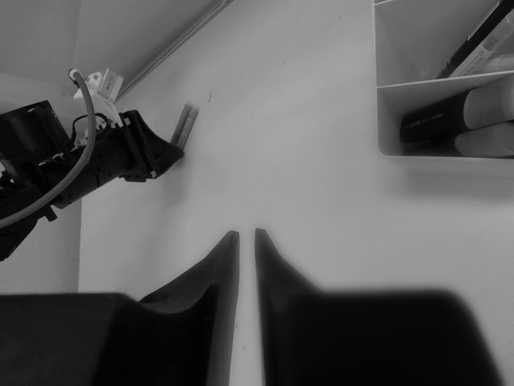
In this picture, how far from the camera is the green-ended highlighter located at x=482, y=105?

0.190 meters.

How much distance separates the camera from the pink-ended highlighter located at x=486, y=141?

0.189 meters.

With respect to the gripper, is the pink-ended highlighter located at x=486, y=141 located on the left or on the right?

Right.

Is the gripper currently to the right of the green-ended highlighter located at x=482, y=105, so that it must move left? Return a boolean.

False

